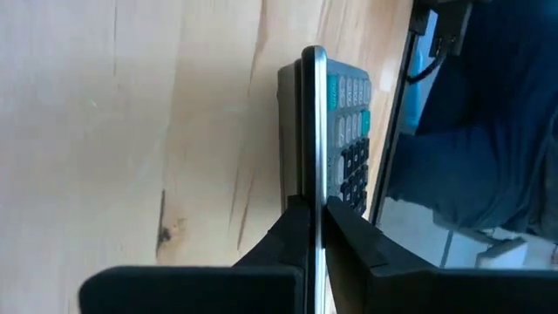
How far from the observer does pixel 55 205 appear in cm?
13.4

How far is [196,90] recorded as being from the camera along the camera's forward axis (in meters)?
0.159

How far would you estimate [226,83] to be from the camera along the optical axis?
0.168 meters

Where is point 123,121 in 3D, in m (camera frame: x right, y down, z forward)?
(-0.080, -0.019, 0.142)

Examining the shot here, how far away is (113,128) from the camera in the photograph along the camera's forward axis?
0.461 feet

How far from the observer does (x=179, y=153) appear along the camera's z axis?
161 mm

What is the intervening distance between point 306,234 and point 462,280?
4.1 cm

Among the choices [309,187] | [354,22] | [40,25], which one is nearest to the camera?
[309,187]

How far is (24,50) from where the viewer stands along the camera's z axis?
4.59 inches

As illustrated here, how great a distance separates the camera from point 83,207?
0.460 ft

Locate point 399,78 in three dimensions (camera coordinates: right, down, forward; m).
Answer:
(0.108, -0.074, 0.258)

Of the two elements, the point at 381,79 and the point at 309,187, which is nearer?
the point at 309,187

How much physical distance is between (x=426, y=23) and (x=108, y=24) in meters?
0.246

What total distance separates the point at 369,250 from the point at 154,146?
5.10 inches

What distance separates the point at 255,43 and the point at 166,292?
0.536ft

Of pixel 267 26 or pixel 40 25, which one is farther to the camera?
pixel 267 26

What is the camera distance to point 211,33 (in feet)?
0.515
